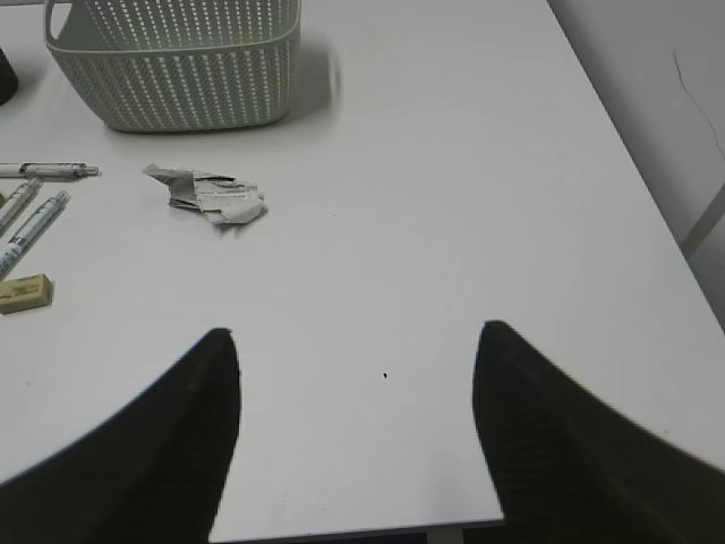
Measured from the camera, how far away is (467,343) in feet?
1.216

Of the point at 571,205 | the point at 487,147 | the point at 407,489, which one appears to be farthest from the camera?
the point at 487,147

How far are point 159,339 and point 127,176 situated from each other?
0.168 metres

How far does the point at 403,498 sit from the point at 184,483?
0.254 m

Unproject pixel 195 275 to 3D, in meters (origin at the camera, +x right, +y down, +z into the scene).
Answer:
(-0.124, 0.019, 0.408)

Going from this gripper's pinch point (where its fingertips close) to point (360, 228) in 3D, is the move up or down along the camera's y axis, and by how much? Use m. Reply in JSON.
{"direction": "up", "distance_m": 0.042}

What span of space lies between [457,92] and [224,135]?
0.734 feet

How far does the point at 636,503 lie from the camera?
0.201ft

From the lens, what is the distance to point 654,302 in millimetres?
390

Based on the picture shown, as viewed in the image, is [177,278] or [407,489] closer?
[407,489]

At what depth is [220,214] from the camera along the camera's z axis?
1.428 ft

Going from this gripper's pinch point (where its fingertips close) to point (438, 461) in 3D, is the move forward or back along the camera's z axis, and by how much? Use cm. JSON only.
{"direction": "forward", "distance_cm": 20.3}

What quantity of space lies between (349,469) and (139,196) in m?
0.281

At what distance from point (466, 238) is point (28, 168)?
0.365 meters

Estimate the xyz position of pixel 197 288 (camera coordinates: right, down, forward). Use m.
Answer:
(-0.120, 0.028, 0.402)

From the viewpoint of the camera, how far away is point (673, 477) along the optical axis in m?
0.067

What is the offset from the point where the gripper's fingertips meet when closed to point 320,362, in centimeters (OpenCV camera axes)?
(-2.8, 4.8, 24.3)

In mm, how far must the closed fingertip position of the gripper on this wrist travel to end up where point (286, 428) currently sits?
236

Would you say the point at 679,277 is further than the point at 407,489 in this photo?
Yes

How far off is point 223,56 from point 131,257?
0.563ft

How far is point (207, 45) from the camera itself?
58.0cm

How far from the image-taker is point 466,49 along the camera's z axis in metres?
0.583

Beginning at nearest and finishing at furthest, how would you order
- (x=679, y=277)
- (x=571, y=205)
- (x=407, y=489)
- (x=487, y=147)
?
1. (x=407, y=489)
2. (x=679, y=277)
3. (x=571, y=205)
4. (x=487, y=147)

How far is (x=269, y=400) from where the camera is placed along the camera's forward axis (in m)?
0.348

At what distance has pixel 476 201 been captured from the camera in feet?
1.475

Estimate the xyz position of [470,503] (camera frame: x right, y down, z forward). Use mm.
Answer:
(59, 141, 311)

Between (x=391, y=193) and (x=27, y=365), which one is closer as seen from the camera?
(x=27, y=365)
